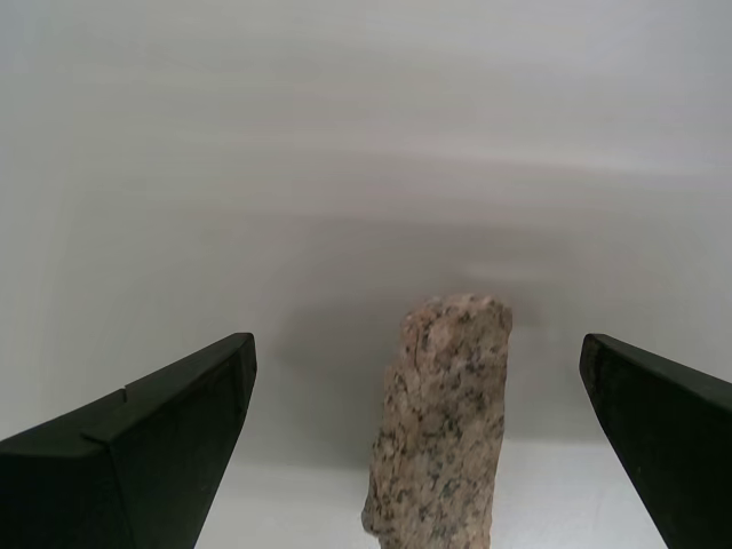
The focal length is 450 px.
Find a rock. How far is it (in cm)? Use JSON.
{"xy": [440, 434], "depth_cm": 8.2}
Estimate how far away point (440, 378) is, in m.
0.081
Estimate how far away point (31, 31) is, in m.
0.131
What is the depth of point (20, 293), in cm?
12.3
